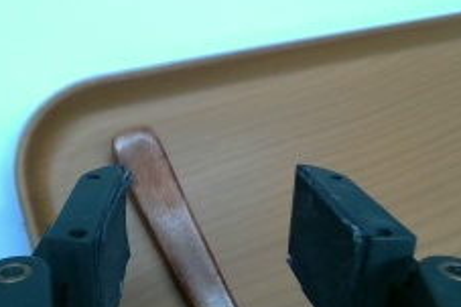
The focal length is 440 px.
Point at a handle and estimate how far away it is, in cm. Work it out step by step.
Pixel: (187, 263)
Edge pixels: (189, 302), (225, 284)
Size in pixels = √((225 - 189)² + (302 - 284)²) = 40 px
Real size ≈ 1.3 cm
Distance from the camera = focal length · real size / size in pixels = 440 · 1.3 / 40 = 14.3 cm
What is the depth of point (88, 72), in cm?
16.2
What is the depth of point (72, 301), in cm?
8.0
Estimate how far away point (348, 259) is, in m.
0.081
